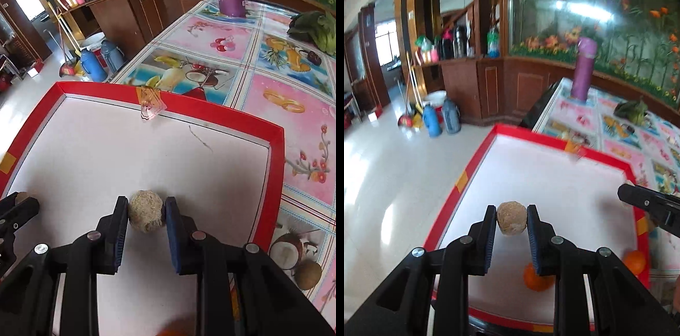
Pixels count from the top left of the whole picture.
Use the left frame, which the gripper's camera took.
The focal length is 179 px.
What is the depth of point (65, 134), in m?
0.190
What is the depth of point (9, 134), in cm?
177.0
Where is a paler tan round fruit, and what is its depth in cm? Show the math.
Location: (146, 214)
Endpoints: (145, 189), (145, 233)
Size in pixels = 233 - 189 = 44 px
Physical size ≈ 2.8 cm
Distance = focal length * physical size / size in pixels = 179 * 2.8 / 44 = 11.4 cm
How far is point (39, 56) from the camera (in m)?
2.526
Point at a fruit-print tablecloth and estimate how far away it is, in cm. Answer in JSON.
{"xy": [293, 99], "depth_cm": 14.5}
